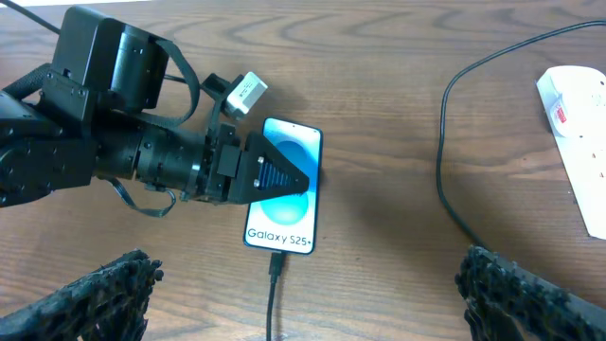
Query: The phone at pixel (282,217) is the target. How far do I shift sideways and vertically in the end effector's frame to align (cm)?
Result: 2.1 cm left, then 11.8 cm down
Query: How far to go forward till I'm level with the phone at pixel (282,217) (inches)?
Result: 8.5 in
